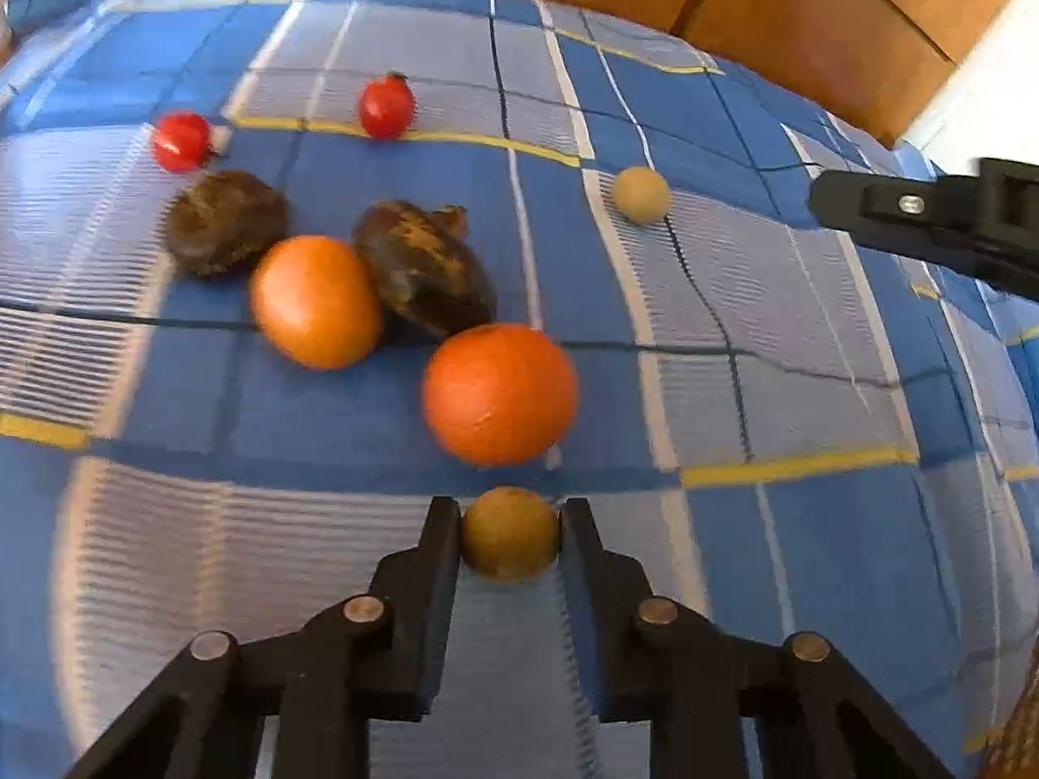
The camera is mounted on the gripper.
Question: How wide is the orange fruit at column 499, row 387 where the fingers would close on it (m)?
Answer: 0.041

